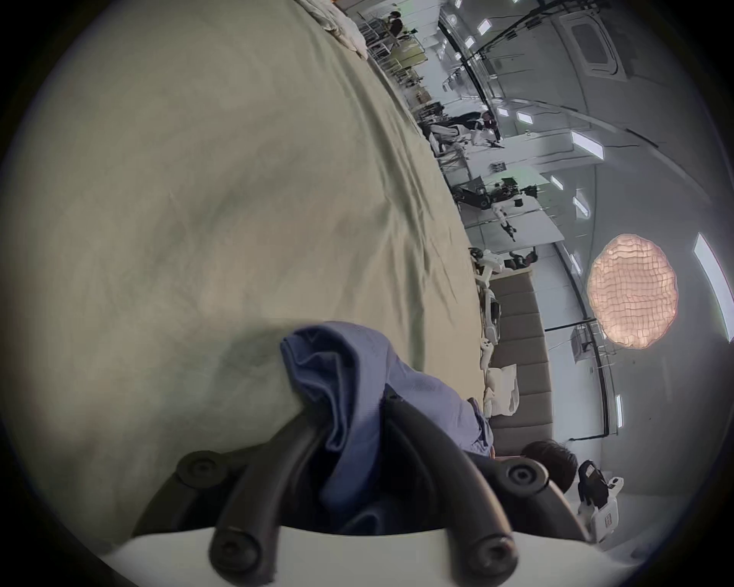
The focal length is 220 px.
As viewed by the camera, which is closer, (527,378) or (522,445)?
(522,445)

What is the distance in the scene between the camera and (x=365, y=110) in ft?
0.740

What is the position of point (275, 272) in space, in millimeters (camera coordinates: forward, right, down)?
(95, -43, -10)

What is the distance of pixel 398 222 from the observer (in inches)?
8.74

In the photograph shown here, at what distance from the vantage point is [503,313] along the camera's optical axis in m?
1.165

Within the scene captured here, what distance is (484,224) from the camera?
3309 mm

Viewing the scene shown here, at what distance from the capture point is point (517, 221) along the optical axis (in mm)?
2855

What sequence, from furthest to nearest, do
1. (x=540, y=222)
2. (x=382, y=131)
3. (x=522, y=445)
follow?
(x=540, y=222)
(x=522, y=445)
(x=382, y=131)

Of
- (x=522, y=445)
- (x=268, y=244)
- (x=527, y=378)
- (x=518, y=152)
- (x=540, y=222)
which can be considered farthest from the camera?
(x=518, y=152)

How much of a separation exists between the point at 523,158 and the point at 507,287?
552.8cm

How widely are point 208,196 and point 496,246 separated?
341.9cm

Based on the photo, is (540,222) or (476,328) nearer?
(476,328)

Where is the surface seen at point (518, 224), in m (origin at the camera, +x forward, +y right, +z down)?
(2.800, 2.407, -1.109)

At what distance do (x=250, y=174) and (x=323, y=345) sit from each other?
9.4 cm

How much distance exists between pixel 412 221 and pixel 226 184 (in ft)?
0.731

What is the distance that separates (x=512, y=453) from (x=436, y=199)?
3.803ft

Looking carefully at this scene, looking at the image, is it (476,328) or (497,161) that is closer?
(476,328)

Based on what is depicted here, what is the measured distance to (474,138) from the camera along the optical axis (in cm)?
288.8

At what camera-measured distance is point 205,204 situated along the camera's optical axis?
0.067 metres

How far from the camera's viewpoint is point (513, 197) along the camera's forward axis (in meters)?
2.124

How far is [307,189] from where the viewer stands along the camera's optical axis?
0.118m

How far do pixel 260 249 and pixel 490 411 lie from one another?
39.64 inches

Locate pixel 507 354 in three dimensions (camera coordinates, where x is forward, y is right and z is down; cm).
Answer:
(101.1, 77.2, 33.3)
